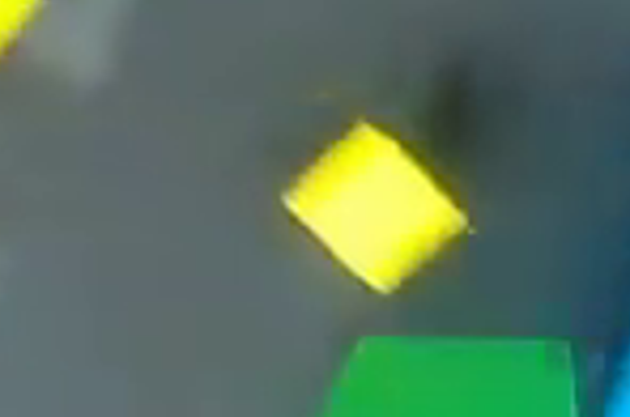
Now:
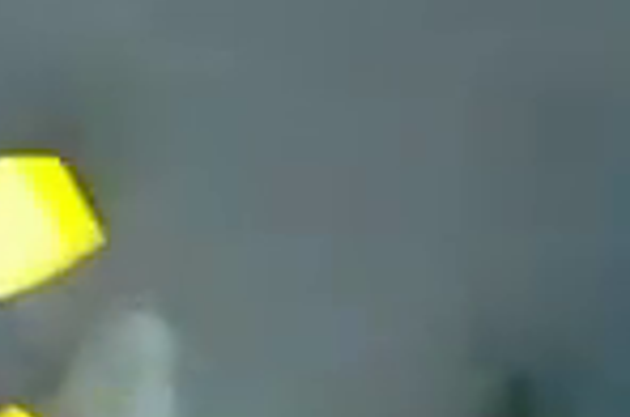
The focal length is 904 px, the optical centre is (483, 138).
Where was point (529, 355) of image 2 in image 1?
[483, 49]
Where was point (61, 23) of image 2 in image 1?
out of view
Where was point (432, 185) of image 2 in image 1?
out of view
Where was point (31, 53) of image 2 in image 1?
out of view
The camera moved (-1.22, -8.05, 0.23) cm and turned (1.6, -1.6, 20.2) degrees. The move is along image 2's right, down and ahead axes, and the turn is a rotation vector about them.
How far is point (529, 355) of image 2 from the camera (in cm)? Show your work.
In image 1: (483, 49)
Lens distortion: small
Without the rotation = (483, 49) rotated by (-1.6, 1.6, -20.2) degrees = (481, 75)
Shift in y = 75 - 355 = -280 px
Pixels from centre = 75 - 138 = -63 px
Depth = (focal length · move down - pixels from centre · move ahead) / shift = (904 · (-8.05) - (-63) · 0.23) / (-280) = (-7277.2 - (-14.49)) / (-280) = -7262.71 / (-280) = 25.9 cm
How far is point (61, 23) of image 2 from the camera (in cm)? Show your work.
In image 1: out of view, so can't triangulate
Depth by eye ≈ 25.7 cm
